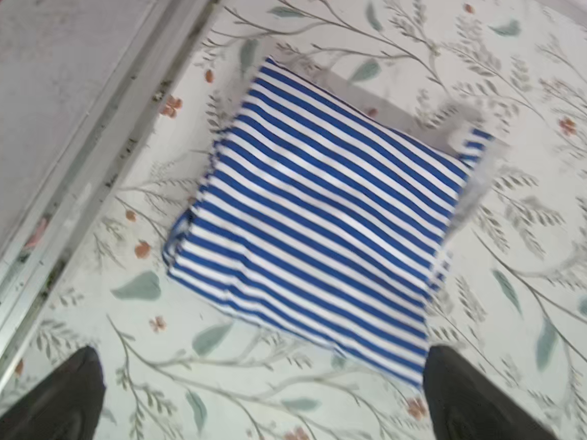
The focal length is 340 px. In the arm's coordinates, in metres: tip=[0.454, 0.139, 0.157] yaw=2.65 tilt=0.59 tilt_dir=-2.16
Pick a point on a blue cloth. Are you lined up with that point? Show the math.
Blue cloth: pixel (306, 240)
Where the gripper would land: (254, 284)
Error right in the image ≈ 0.033 m
Error up in the image ≈ 0.025 m
Image right, in the arm's axes = (cos(yaw), sin(yaw)) = (cos(2.65), sin(2.65)) = (-0.882, 0.472)
Image up, in the arm's axes = (-sin(yaw), cos(yaw)) = (-0.472, -0.882)
Move = error right * image right + error up * image up = 0.033 * (-0.882, 0.472) + 0.025 * (-0.472, -0.882) = (-0.041, -0.006) m
Target = tip + move = (0.454, 0.139) + (-0.041, -0.006) = (0.413, 0.133) m
Length of the move = sqrt((-0.041)^2 + (-0.006)^2) = 0.041 m
Lined up (within 0.02 m)? 0.041 >= 0.02, so no
